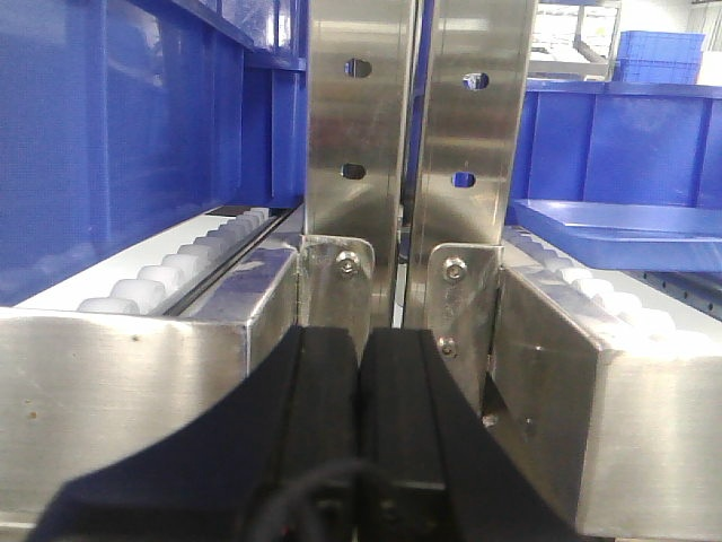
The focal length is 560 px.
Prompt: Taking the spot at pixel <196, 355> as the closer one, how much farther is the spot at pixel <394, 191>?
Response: Relative to the camera, the spot at pixel <394, 191> is deeper than the spot at pixel <196, 355> by 10.8 centimetres.

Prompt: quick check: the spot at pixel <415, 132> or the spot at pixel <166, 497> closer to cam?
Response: Of the spot at pixel <415, 132> and the spot at pixel <166, 497>, the one in front from the camera's view is the spot at pixel <166, 497>.

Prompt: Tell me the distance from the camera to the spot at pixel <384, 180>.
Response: The spot at pixel <384, 180> lies at roughly 28.0 centimetres from the camera.

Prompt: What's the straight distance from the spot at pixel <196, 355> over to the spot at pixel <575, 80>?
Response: The direct distance between the spot at pixel <196, 355> and the spot at pixel <575, 80> works out to 63.2 centimetres.

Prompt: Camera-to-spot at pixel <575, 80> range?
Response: The spot at pixel <575, 80> is at a depth of 67.0 centimetres.

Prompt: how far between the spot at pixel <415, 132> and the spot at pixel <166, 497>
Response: The Euclidean distance from the spot at pixel <415, 132> to the spot at pixel <166, 497> measures 23.7 centimetres.

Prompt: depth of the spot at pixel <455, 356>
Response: In this image, the depth of the spot at pixel <455, 356> is roughly 30.5 centimetres.

